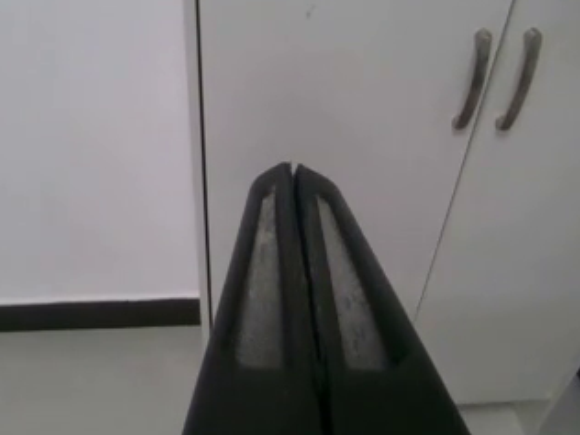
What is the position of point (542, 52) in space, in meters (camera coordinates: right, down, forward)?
(0.173, -0.114, 0.428)

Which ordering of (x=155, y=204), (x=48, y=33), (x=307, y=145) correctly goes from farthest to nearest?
(x=155, y=204), (x=48, y=33), (x=307, y=145)

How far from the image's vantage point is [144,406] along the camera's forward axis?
0.844 m

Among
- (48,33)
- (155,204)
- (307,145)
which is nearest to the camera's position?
(307,145)

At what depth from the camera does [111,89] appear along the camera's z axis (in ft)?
2.160

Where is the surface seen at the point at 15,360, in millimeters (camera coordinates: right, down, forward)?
(-411, 214, 873)

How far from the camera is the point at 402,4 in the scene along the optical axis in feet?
1.266

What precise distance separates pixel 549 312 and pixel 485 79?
310mm

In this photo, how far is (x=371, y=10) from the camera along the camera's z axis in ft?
1.262

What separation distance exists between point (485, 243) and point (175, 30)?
0.373 metres

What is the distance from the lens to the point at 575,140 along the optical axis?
1.597 feet

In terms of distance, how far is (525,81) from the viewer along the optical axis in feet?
1.432

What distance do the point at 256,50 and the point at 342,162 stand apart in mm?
120

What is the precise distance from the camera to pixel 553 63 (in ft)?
1.431

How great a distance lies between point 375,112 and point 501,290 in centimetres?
26.7

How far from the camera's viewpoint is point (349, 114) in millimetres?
437

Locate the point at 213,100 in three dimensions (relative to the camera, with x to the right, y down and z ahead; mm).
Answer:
(-52, -80, 407)

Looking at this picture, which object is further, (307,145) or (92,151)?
(92,151)

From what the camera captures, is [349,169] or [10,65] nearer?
[349,169]

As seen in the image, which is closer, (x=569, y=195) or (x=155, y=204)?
(x=569, y=195)

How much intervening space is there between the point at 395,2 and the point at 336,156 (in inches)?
4.81

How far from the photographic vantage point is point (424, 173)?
49.0 cm

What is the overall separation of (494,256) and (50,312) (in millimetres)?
641
